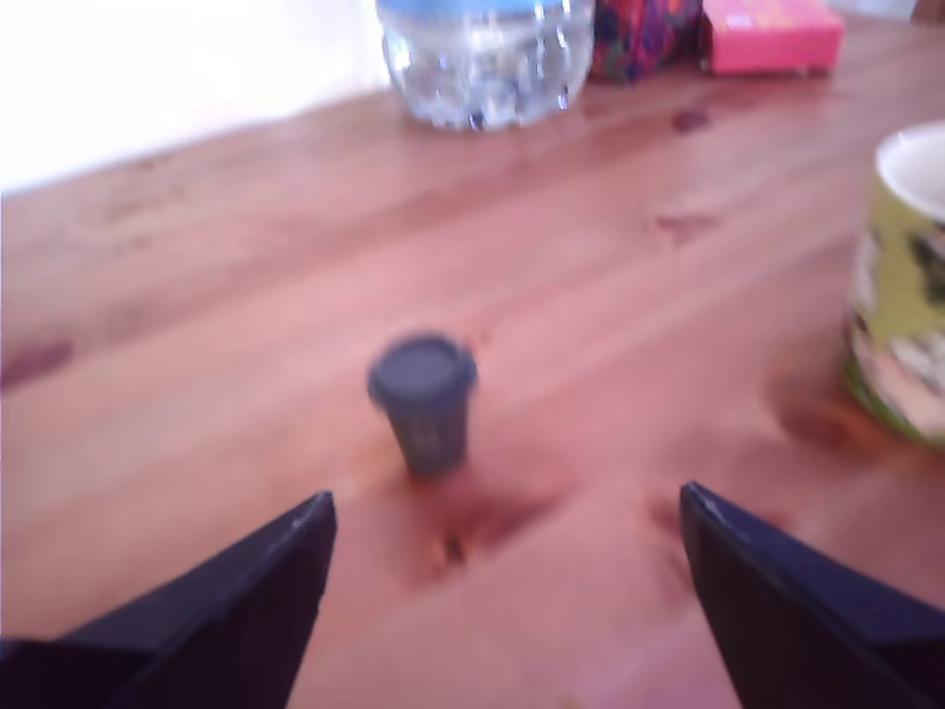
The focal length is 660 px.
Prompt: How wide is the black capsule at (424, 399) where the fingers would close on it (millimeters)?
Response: 31

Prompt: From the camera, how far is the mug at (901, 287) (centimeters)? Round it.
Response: 20

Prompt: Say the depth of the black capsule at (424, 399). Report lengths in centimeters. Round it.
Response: 20

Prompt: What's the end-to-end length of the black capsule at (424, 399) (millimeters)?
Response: 47

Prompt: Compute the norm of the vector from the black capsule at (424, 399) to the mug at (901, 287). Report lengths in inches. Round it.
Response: 6

